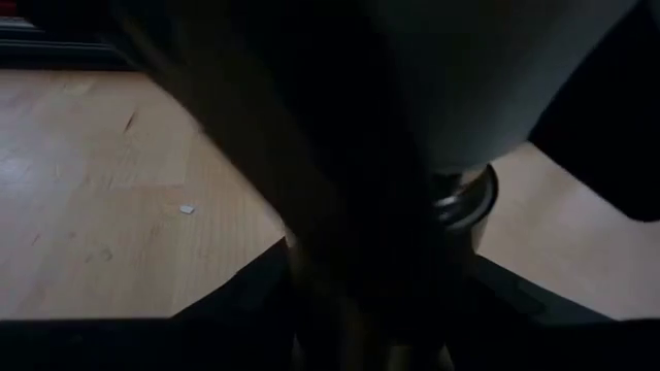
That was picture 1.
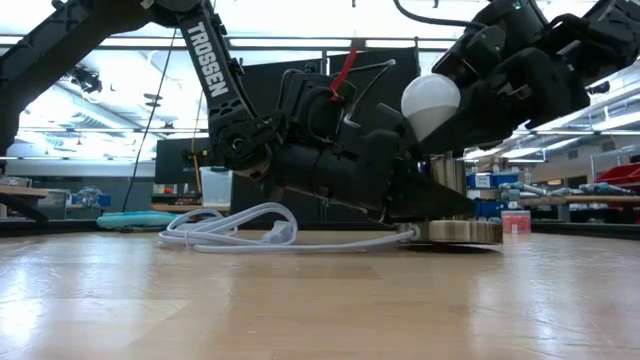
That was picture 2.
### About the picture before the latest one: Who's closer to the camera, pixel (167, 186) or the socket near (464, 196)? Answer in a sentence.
The socket near (464, 196) is the nearer one.

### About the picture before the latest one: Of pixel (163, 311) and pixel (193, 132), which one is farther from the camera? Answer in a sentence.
Pixel (193, 132) lies farther out.

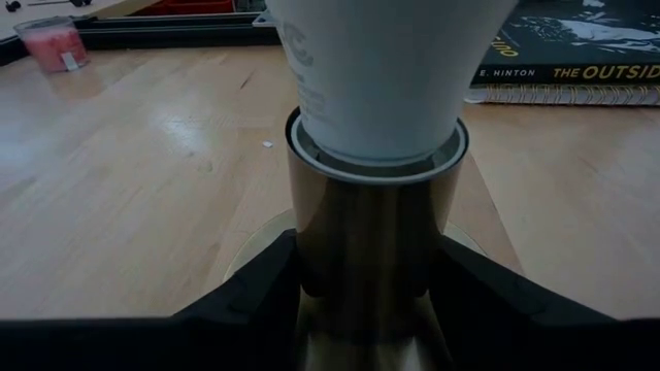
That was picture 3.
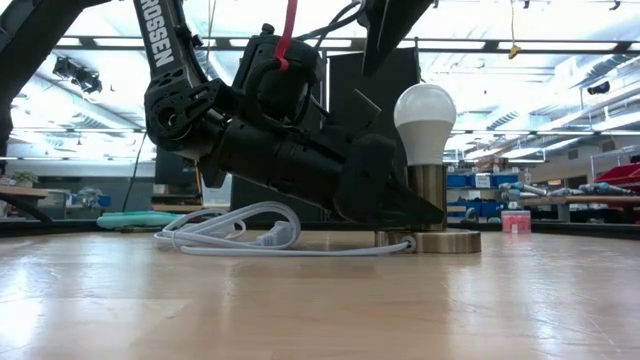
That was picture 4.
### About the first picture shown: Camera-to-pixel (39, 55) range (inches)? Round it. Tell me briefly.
Close to 11 in.

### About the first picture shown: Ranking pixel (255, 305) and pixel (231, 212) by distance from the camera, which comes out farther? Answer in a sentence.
Pixel (231, 212) is further.

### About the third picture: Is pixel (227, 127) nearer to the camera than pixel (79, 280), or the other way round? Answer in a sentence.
That's pixel (79, 280).

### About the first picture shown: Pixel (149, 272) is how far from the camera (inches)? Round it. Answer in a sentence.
Its depth is about 5 in.

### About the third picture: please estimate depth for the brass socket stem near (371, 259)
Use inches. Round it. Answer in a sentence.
That's 3 in.

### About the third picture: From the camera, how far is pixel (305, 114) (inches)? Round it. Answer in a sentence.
That's 3 in.

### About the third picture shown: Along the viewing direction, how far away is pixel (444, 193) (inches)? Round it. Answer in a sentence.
Pixel (444, 193) sits about 3 in away.

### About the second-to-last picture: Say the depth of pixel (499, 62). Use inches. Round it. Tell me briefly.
About 10 in from the camera.

